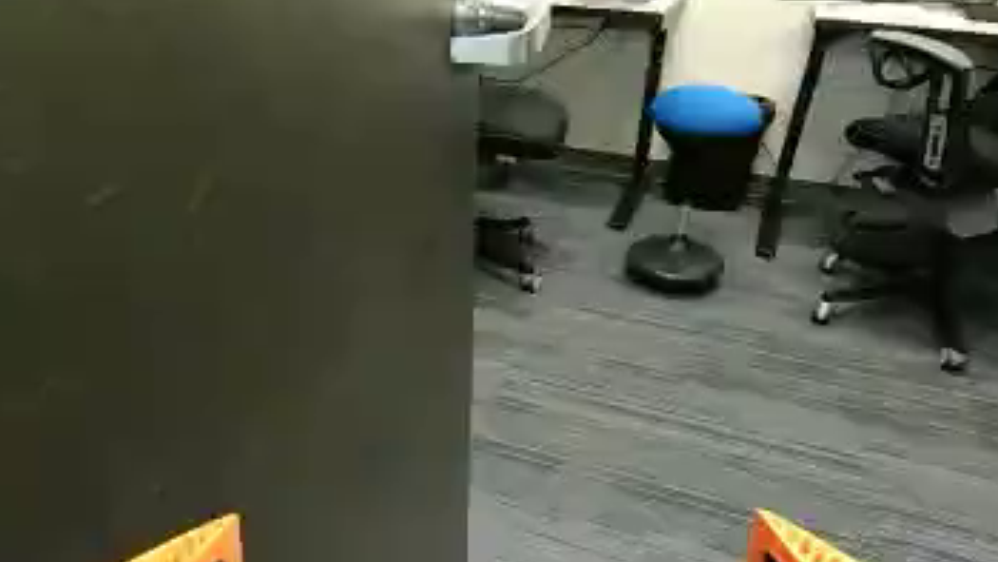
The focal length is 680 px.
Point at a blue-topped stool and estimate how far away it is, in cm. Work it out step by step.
Location: (714, 126)
Edge pixels: (655, 289), (720, 86)
Size in the image = sqrt((720 - 655)^2 + (289 - 86)^2) = 213 px
Physical size ≈ 62.3 cm
Depth = focal length * physical size / size in the image = 680 * 62.3 / 213 = 198.9 cm
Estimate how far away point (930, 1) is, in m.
2.272
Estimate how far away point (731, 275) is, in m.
2.343
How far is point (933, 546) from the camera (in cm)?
139.6
